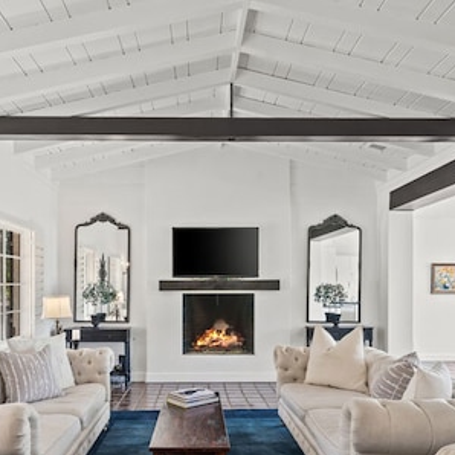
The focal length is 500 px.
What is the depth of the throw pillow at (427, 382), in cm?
278.9
